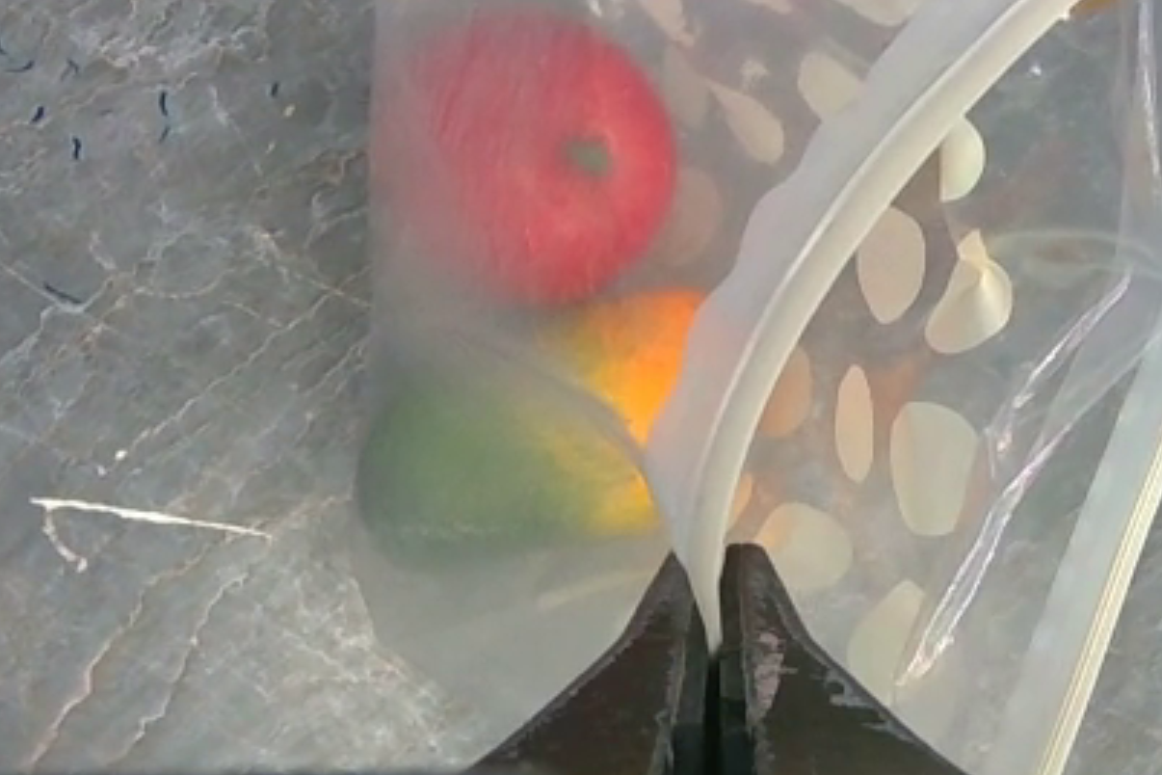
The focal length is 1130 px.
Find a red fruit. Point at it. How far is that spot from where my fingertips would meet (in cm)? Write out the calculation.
Where the fingertips would meet: at (716, 563), depth ≈ 14.9 cm
Red fruit: at (521, 137), depth ≈ 33.8 cm
Forward = object depth − fingertip depth = 33.8 − 14.9 = 18.9 cm
Right of the fingertips ≈ -6.2 cm
Down from the fingertips ≈ -10.3 cm
Total distance = √(forward² + right² + down²) = √(18.9² + (-6.2)² + (-10.3)²) = 22.4 cm
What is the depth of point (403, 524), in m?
0.349
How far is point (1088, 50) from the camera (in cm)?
38.3
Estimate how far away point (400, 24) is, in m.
0.341
